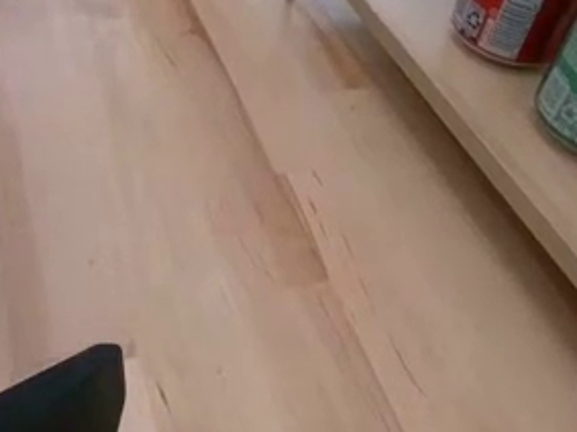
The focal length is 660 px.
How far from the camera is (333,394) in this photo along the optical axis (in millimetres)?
263

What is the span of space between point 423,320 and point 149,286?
123mm

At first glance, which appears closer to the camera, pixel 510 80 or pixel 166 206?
pixel 166 206

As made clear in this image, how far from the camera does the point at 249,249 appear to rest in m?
0.311

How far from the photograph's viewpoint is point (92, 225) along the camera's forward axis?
0.308m

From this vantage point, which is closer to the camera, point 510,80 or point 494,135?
point 494,135

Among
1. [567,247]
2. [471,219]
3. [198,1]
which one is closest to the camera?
[567,247]

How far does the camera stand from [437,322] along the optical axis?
297 millimetres

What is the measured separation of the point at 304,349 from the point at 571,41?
186 millimetres

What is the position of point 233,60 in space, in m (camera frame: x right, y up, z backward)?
(-0.034, 0.097, -0.421)

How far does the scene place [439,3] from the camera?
0.416 m

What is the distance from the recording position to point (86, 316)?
0.271 m

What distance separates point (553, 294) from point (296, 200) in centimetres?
13.6

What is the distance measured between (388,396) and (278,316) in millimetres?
58

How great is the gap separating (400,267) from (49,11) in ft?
0.918

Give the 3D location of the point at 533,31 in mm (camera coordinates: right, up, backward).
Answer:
(129, 97, -350)

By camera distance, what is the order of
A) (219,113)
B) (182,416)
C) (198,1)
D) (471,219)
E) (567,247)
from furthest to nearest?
(198,1) → (219,113) → (471,219) → (567,247) → (182,416)

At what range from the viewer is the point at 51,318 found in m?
0.269

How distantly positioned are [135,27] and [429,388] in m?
0.294

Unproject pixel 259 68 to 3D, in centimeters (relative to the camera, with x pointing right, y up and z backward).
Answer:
(-1.7, 9.2, -41.8)

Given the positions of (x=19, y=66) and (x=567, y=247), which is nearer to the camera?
(x=567, y=247)

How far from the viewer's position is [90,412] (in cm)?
9.2

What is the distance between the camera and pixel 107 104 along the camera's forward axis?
0.371m
